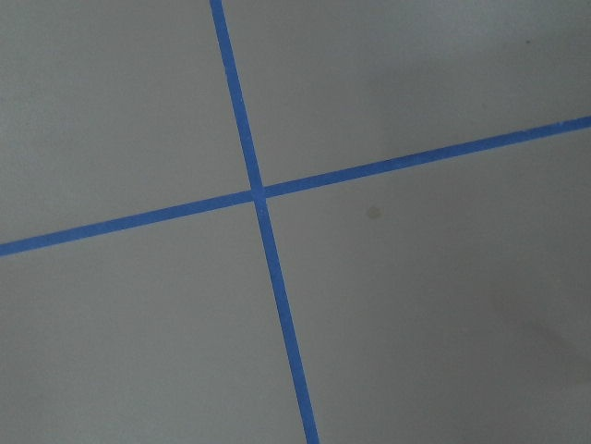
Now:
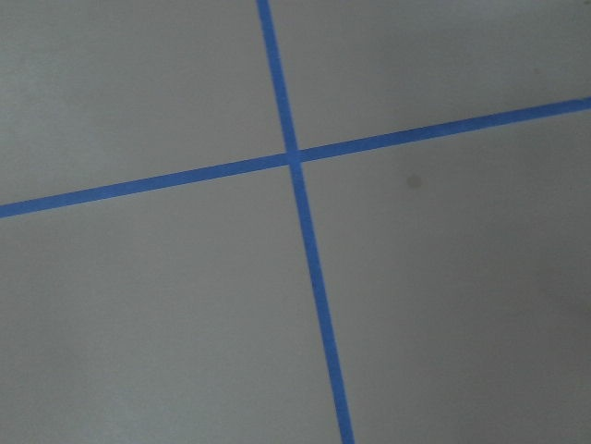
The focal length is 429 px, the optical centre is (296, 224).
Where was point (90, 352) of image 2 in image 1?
[62, 393]
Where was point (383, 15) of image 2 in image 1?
[338, 58]
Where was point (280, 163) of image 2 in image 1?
[245, 200]
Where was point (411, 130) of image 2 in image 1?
[369, 165]
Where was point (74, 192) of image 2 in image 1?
[44, 235]
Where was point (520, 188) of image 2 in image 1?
[473, 215]
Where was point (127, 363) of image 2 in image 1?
[100, 403]
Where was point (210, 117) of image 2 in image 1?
[176, 157]
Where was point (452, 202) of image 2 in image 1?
[410, 231]
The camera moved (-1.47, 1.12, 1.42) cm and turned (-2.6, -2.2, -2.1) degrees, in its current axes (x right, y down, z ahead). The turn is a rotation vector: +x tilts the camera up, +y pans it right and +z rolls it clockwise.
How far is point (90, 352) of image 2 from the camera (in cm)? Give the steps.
In image 1: (62, 393)
Lens distortion: small
With the camera's turn undone = (62, 393) rotated by (2.6, 2.2, 2.1) degrees = (81, 360)
Parallax in x = 81 - 90 = -9 px, too small to triangulate
Estimated depth: about 34.6 cm
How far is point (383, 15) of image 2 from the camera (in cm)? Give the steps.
In image 1: (338, 58)
Lens distortion: small
With the camera's turn undone = (338, 58) rotated by (2.6, 2.2, 2.1) degrees = (362, 36)
Parallax in x = 362 - 383 = -21 px
Pixels from centre = 362 - 296 = 66 px
Depth = (focal length * move right - pixels from centre * move ahead) / parallax = (429 * (-1.47) - 66 * 1.42) / (-21) = (-630.63 - 93.72) / (-21) = -724.35 / (-21) = 34.5 cm
